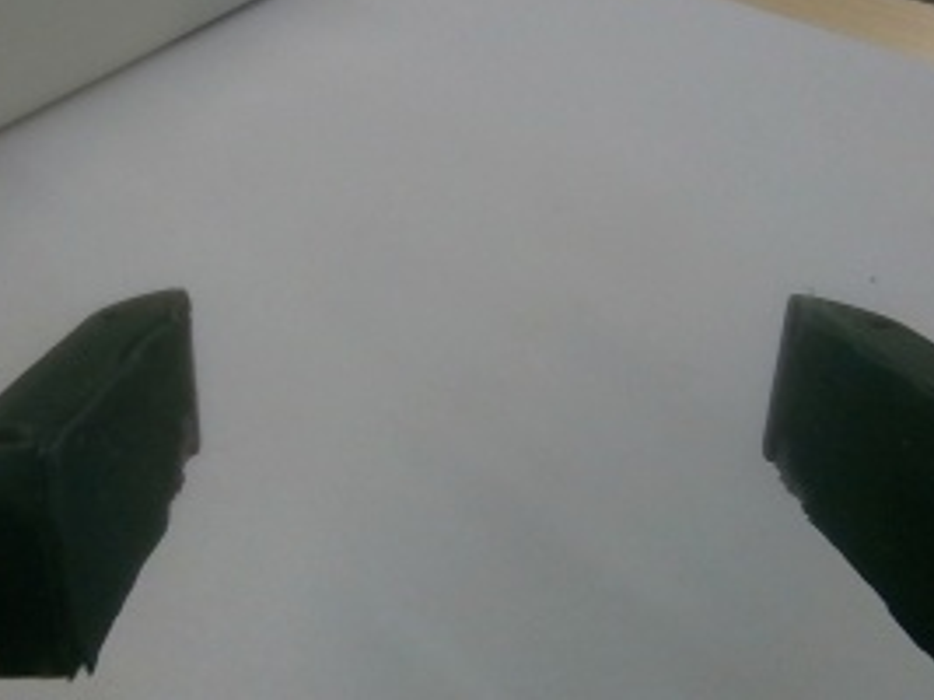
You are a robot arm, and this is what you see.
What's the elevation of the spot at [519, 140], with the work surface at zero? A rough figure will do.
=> Roughly 0 cm.
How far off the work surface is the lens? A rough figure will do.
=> Roughly 20 cm.
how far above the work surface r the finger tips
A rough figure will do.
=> Roughly 12 cm.
